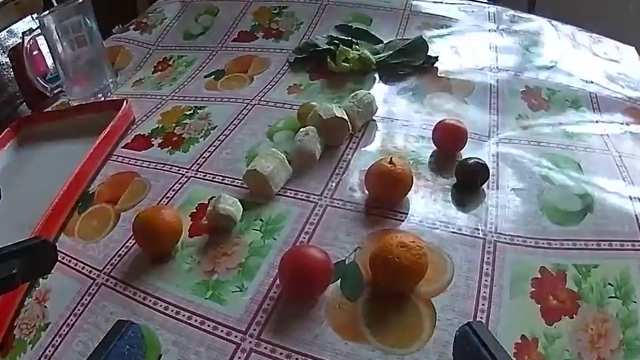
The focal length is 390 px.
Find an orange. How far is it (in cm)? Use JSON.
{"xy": [156, 230], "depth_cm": 25.3}
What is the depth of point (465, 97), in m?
0.37
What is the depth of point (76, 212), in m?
0.32
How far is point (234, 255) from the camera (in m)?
0.26
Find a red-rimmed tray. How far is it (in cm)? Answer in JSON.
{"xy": [68, 144], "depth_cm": 40.0}
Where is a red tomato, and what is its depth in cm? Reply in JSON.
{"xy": [305, 267], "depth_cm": 21.8}
